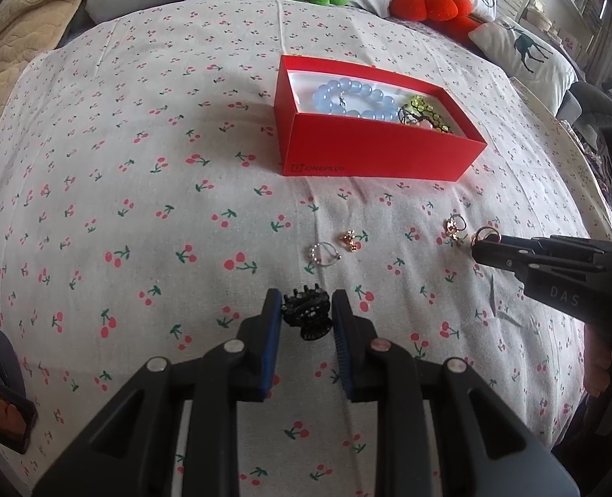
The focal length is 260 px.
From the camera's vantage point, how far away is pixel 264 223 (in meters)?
0.155

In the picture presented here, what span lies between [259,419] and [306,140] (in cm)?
16.2

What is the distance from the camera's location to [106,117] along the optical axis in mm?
172

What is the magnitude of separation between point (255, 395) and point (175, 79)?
29.2 cm

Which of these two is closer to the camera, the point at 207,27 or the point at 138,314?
the point at 138,314

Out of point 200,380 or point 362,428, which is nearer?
point 200,380

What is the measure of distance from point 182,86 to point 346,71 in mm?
166

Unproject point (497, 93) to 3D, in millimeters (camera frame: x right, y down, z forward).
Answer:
(428, -335, 365)

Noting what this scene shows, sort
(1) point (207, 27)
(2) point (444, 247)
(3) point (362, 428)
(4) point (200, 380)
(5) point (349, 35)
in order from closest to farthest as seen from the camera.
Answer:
(4) point (200, 380), (3) point (362, 428), (2) point (444, 247), (1) point (207, 27), (5) point (349, 35)

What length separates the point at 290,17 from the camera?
283 millimetres

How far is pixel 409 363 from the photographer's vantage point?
0.069 m

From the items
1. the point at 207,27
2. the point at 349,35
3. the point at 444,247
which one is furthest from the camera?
the point at 349,35

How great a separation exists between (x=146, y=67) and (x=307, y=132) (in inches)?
10.12

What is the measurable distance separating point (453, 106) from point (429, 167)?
0.085 metres

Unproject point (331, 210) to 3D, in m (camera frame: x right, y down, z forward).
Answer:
(0.017, -0.026, 0.170)

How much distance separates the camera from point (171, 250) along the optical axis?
0.135m

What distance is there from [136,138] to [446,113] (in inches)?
11.47

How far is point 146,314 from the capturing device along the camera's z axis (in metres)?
0.119

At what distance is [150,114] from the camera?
17.9cm

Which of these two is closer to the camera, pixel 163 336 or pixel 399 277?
pixel 163 336

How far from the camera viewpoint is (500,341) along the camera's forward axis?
141mm

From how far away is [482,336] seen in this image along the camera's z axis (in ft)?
0.468

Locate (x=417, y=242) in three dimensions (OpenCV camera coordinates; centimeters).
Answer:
(8.2, -0.4, 17.5)
